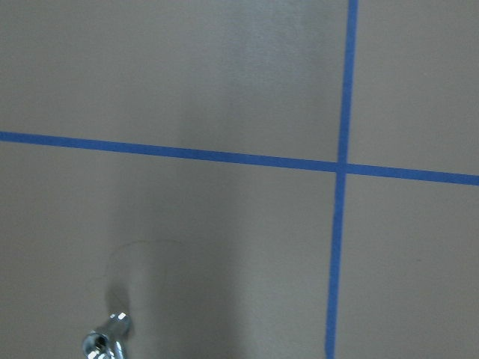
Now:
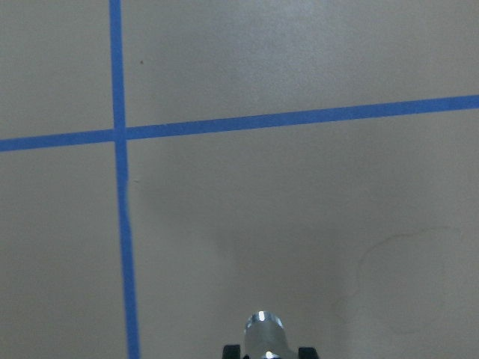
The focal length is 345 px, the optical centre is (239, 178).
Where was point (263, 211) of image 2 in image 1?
[52, 207]
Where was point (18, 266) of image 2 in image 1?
out of view
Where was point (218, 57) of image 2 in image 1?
[42, 88]
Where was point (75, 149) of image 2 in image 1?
out of view
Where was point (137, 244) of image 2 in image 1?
out of view
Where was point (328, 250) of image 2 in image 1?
[93, 242]
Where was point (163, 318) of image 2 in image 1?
out of view
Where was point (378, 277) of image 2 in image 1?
[122, 266]
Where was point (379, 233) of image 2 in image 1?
[129, 236]
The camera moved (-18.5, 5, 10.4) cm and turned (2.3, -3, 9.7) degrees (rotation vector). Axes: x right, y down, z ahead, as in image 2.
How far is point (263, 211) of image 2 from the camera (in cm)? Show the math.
Match in image 1: (52, 207)
Lens distortion: small
With the camera's turn undone = (52, 207) rotated by (-2.3, 3, -9.7) degrees = (82, 249)
Disparity in x = 82 - 263 = -181 px
Pixels from centre = 82 - 239 = -157 px
Depth = (focal length * move right - pixels from centre * move ahead) / disparity = (345 * (-18.5) - (-157) * 10.4) / (-181) = (-6382.5 - (-1632.8)) / (-181) = -4749.7 / (-181) = 26.2 cm
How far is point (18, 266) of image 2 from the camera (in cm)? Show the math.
Match in image 1: out of view, so can't triangulate
Estimated depth ≈ 28.0 cm
